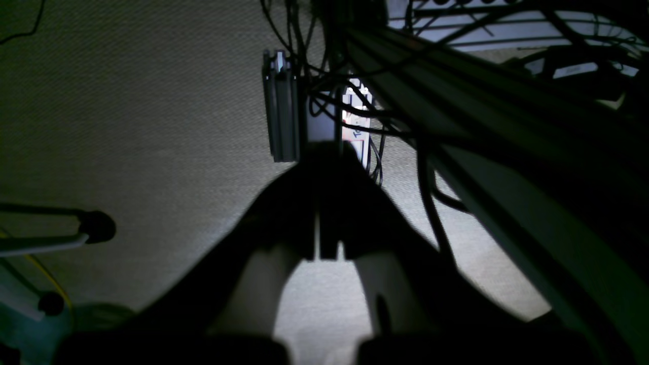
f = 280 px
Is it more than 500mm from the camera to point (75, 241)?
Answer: yes
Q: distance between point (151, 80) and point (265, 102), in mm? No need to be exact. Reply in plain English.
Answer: Somewhere around 225mm.
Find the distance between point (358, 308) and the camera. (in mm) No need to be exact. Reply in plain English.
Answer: 1029mm.
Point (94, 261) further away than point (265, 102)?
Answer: yes
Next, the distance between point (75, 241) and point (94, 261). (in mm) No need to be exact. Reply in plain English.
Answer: My estimate is 172mm.
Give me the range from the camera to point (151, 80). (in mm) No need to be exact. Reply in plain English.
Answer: It's about 544mm away.
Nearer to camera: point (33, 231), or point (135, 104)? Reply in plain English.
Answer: Point (135, 104), I think.
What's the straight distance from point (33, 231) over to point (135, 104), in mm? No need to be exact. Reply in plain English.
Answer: The distance is about 496mm.
